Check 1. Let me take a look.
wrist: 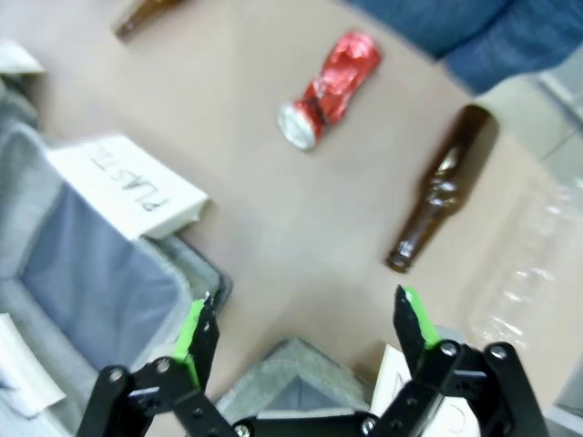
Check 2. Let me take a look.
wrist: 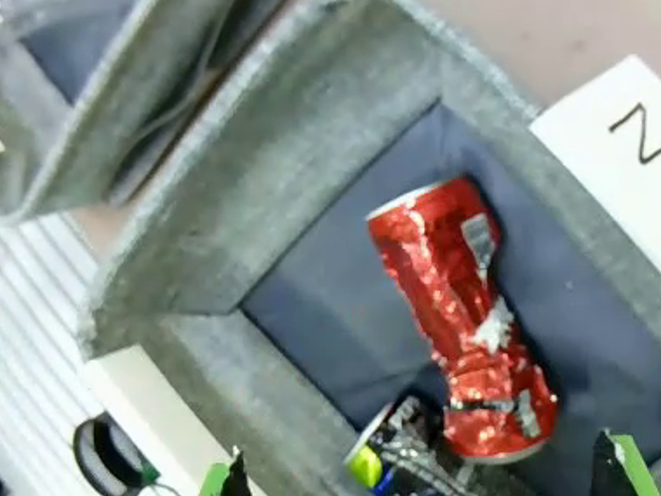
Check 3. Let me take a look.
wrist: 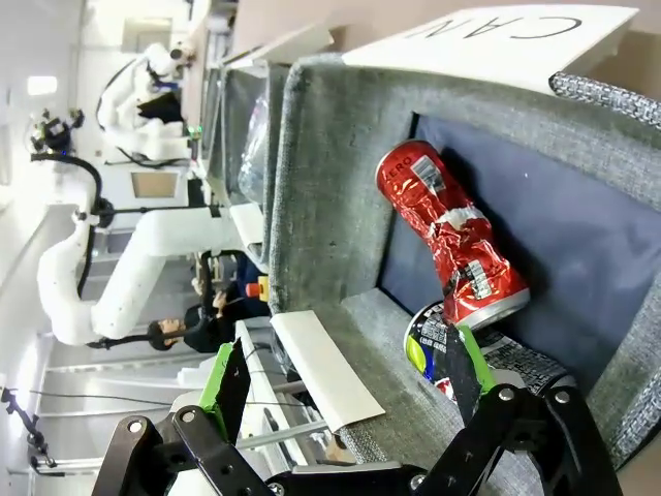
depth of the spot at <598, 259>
~0.161 m
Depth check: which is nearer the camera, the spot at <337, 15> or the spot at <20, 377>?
the spot at <337, 15>
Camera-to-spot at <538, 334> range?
~0.198 m
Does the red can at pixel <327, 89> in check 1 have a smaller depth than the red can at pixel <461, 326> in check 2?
no
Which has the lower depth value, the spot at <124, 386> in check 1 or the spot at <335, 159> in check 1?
the spot at <124, 386> in check 1
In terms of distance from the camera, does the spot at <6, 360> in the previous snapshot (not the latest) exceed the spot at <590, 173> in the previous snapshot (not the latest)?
yes
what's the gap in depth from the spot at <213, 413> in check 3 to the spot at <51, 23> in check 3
~2.448 m
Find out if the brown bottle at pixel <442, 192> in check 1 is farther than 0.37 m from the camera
no
